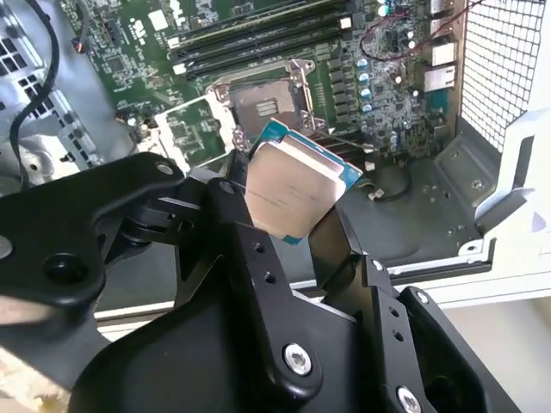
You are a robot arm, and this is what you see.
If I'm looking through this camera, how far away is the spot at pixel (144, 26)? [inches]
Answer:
Looks like 11.2 in.
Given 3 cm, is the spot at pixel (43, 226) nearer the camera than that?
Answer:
No.
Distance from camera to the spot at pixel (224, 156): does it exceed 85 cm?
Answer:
No.
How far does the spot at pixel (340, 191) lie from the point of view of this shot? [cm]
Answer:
The spot at pixel (340, 191) sits about 14.3 cm away.
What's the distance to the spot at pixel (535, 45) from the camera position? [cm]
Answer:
I'd estimate 16.1 cm.
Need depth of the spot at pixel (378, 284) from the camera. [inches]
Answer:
Approximately 4.3 in.
